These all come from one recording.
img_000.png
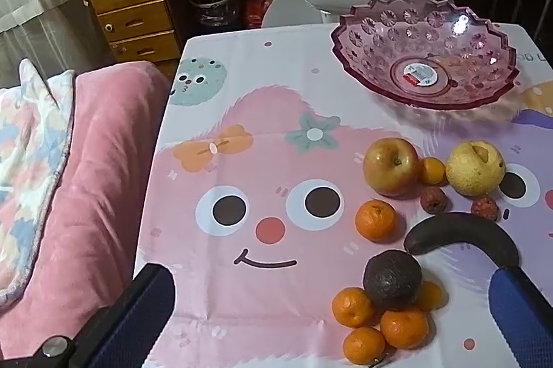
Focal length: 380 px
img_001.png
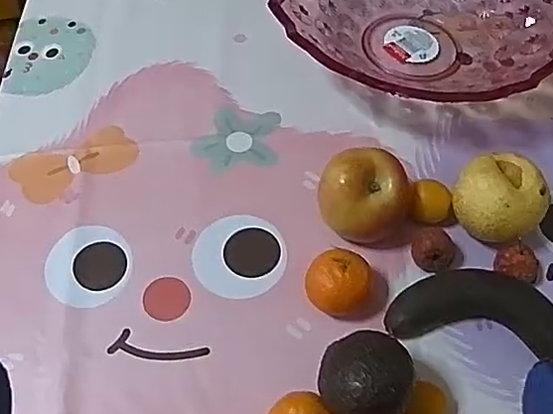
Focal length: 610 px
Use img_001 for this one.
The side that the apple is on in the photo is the right.
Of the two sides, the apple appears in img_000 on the right.
